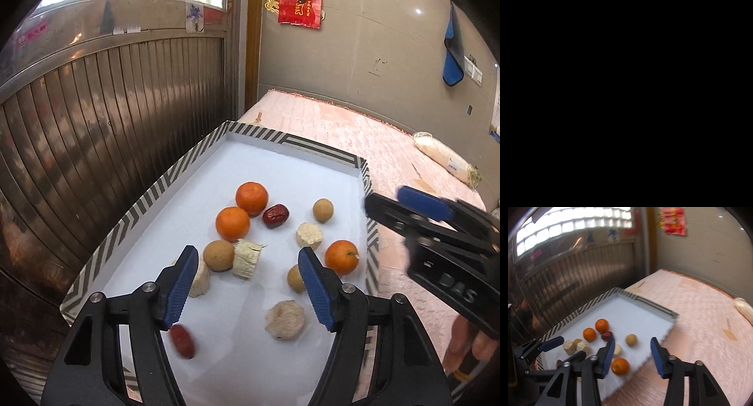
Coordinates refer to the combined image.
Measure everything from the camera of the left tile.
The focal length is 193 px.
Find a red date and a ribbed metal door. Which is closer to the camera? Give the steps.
Red date: pixel (275, 216), depth ≈ 18.8 cm
Ribbed metal door: pixel (109, 108), depth ≈ 21.2 cm
Comparison: 18.8 < 21.2
Closer to the camera: red date
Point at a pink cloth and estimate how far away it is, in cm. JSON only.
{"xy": [390, 149], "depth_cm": 35.8}
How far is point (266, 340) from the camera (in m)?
0.121
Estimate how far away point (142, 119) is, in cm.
29.4
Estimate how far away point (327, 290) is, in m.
0.074
